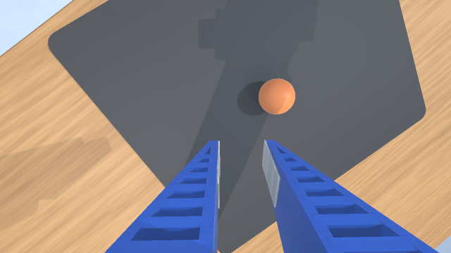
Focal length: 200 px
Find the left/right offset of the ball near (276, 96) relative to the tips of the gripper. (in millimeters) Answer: 50 mm right.
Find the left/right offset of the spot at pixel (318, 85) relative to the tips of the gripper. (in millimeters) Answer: 122 mm right.
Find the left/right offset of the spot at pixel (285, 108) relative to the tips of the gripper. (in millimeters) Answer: 61 mm right.
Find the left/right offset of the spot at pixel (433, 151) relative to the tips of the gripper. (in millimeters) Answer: 359 mm right.
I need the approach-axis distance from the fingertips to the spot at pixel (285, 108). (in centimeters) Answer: Approximately 12.3 cm.
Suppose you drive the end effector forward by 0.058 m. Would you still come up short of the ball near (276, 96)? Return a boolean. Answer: True
